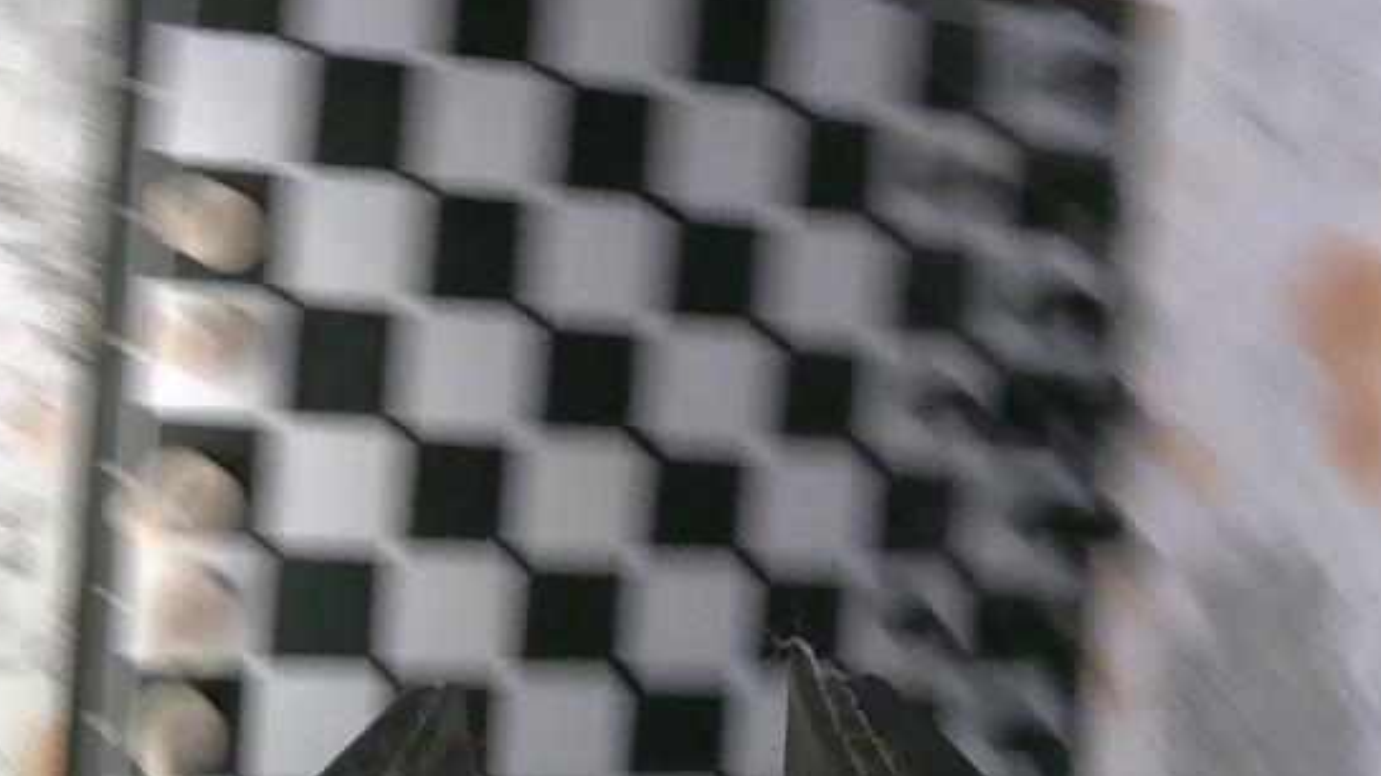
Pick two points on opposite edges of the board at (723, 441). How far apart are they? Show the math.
Actual size ~ 27.2 cm
Opposite edges: (99, 399), (1098, 467)
Size in pixels = sqrt((1098 - 99)**2 + (467 - 399)**2) = 1001 px
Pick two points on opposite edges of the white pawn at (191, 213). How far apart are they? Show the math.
Actual size ~ 3.0 cm
Opposite edges: (150, 193), (261, 248)
Size in pixels = sqrt((261 - 150)**2 + (248 - 193)**2) = 124 px
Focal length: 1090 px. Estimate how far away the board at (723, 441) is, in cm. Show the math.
Distance from the camera = focal length * actual size / size in pixels = 1090 * 27.2 / 1001 = 29.6 cm
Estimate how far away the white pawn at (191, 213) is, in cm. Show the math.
Distance from the camera = focal length * actual size / size in pixels = 1090 * 3.0 / 124 = 26.4 cm
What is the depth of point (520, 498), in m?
0.286
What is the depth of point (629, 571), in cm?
29.2
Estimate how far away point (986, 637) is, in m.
0.312
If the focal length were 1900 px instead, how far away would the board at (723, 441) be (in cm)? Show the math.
Distance from the camera = focal length * actual size / size in pixels = 1900 * 27.2 / 1001 = 51.6 cm
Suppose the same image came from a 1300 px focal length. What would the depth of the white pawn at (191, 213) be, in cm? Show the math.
Distance from the camera = focal length * actual size / size in pixels = 1300 * 3.0 / 124 = 31.5 cm
